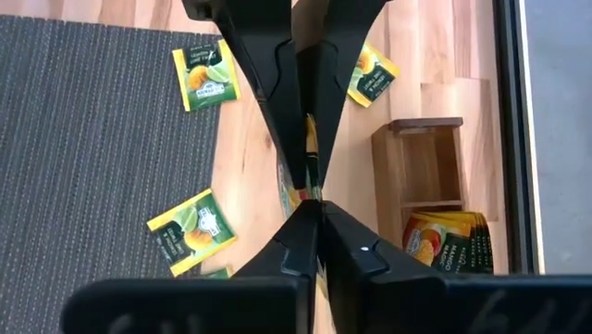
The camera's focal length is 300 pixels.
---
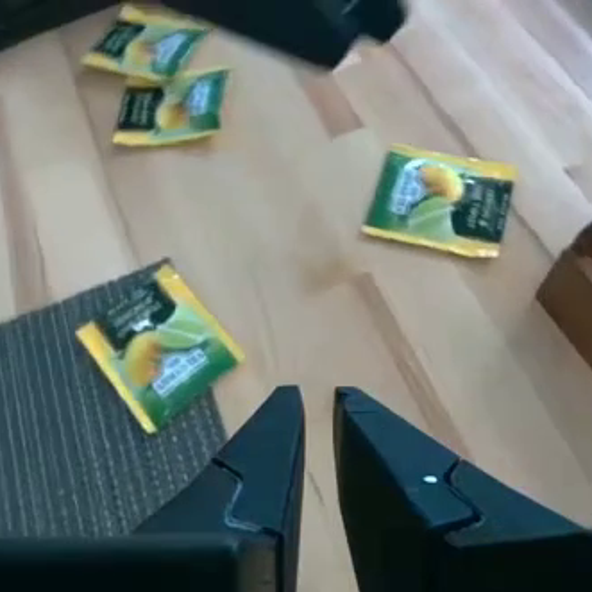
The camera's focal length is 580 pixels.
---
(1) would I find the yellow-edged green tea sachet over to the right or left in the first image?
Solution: left
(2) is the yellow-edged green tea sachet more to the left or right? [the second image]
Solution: right
